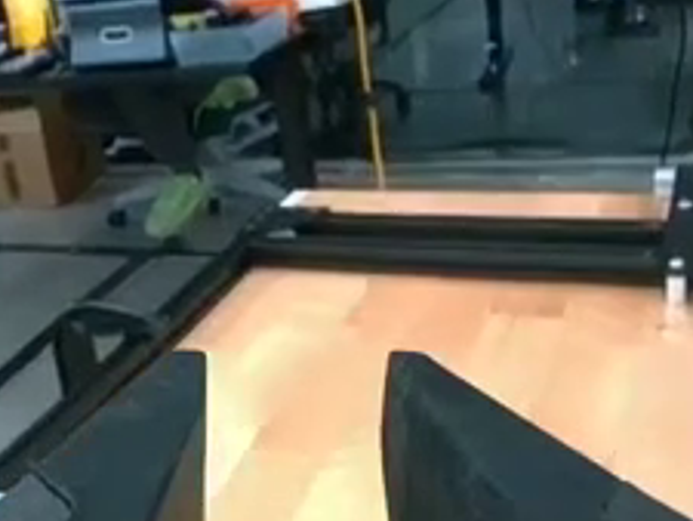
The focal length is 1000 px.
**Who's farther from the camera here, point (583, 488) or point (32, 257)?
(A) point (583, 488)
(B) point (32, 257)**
B

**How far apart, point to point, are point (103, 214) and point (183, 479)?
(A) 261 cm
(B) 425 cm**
B

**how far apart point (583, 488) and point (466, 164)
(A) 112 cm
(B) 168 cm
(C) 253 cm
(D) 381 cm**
D

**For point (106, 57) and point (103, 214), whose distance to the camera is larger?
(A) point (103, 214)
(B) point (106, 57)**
A

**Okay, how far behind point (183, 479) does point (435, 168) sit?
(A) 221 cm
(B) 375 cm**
B

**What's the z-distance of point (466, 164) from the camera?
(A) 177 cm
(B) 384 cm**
B

